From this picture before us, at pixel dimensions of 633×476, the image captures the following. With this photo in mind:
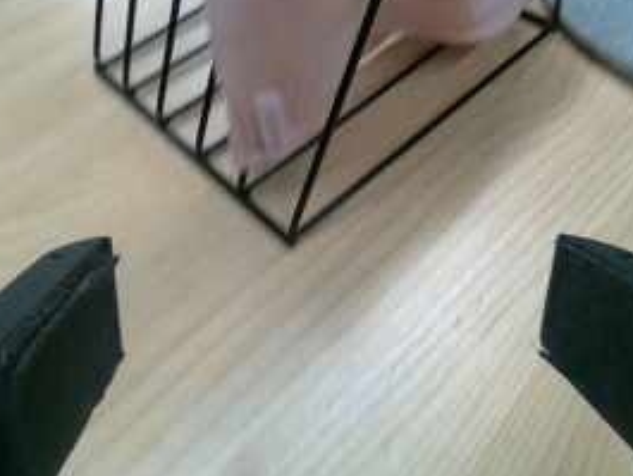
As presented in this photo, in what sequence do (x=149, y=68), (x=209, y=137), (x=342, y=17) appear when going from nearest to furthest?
(x=342, y=17) < (x=209, y=137) < (x=149, y=68)

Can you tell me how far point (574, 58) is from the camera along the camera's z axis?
268 millimetres

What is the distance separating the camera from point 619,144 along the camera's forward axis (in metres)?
0.236

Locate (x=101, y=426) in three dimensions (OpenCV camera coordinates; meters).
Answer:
(-0.074, 0.065, 0.172)

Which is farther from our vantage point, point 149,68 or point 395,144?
point 149,68

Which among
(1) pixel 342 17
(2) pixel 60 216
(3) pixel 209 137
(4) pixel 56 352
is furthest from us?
(3) pixel 209 137

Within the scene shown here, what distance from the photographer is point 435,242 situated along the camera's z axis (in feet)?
0.690

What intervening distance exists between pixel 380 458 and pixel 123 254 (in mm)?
126

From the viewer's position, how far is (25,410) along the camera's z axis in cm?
6.5

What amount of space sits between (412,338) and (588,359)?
102 mm

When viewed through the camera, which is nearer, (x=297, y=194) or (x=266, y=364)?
(x=266, y=364)

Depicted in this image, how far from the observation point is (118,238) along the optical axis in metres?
0.214

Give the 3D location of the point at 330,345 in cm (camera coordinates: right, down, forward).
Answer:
(0.5, 3.9, 18.7)

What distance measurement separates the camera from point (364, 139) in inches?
9.49

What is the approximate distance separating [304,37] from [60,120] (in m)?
0.160

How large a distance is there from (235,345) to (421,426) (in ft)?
0.227

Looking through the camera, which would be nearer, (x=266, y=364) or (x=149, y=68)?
(x=266, y=364)

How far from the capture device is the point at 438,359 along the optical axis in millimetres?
184

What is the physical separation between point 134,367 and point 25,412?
0.124m

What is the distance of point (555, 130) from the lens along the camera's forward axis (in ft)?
0.793

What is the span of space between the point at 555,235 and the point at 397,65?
11.7 centimetres

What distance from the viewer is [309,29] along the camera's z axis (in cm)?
15.5

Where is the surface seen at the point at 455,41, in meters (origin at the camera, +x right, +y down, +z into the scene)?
(0.062, -0.089, 0.239)
